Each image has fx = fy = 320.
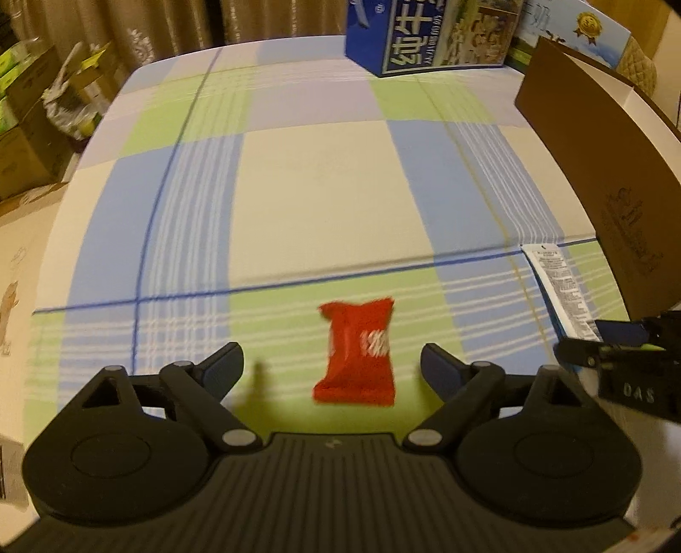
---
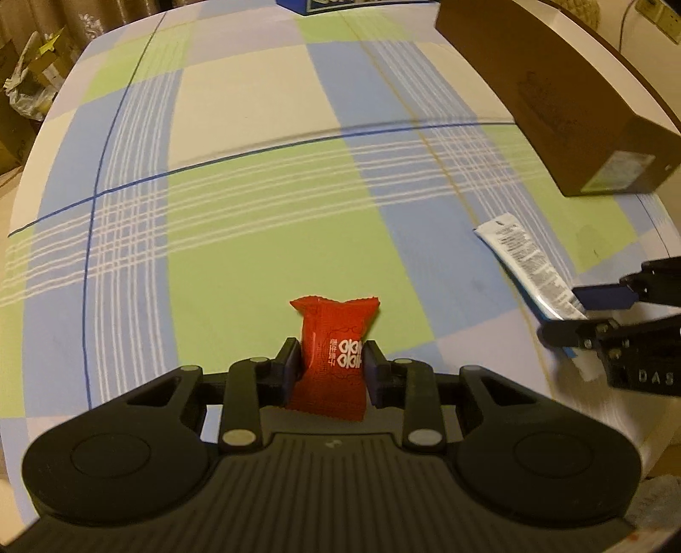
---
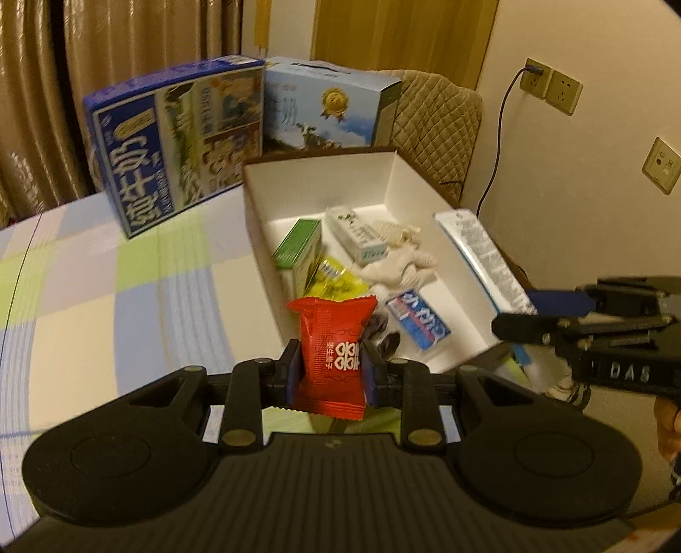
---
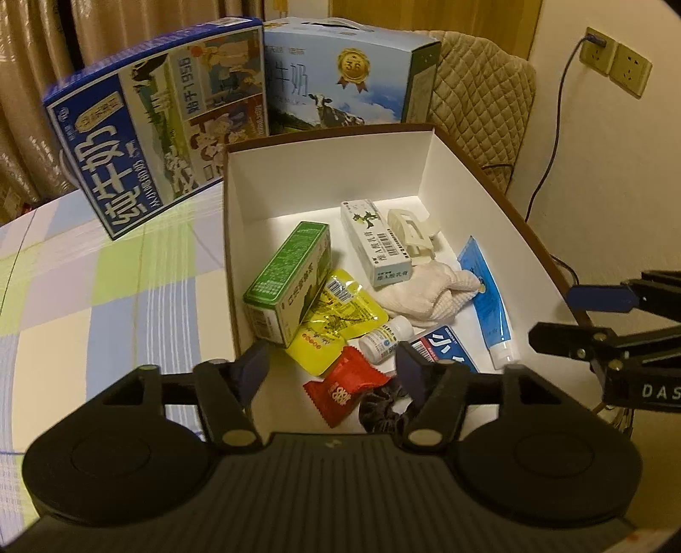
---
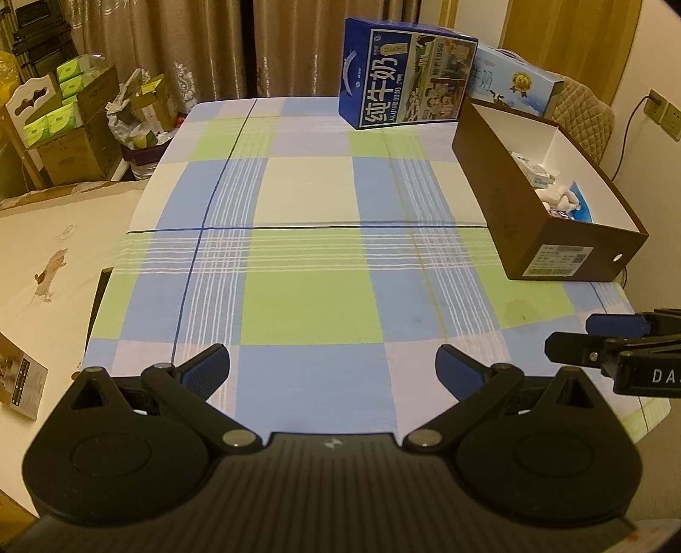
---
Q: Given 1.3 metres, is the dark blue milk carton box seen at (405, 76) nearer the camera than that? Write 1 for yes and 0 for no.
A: 1
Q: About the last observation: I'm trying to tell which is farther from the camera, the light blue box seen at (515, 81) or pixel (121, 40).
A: Farther: pixel (121, 40)
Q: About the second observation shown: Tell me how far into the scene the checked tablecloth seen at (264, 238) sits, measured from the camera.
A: 0.203 metres from the camera.
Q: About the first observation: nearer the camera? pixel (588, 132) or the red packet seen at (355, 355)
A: That's the red packet seen at (355, 355).
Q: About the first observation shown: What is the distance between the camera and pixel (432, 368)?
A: It's roughly 0.129 metres from the lens.
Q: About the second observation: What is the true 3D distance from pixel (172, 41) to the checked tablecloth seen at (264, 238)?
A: That's roughly 0.369 metres.
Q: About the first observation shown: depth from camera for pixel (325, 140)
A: The camera is 0.284 metres from pixel (325, 140).
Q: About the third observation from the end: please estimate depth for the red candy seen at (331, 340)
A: About 0.145 metres.
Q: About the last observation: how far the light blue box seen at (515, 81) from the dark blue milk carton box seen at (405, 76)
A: I'd say 0.267 metres.
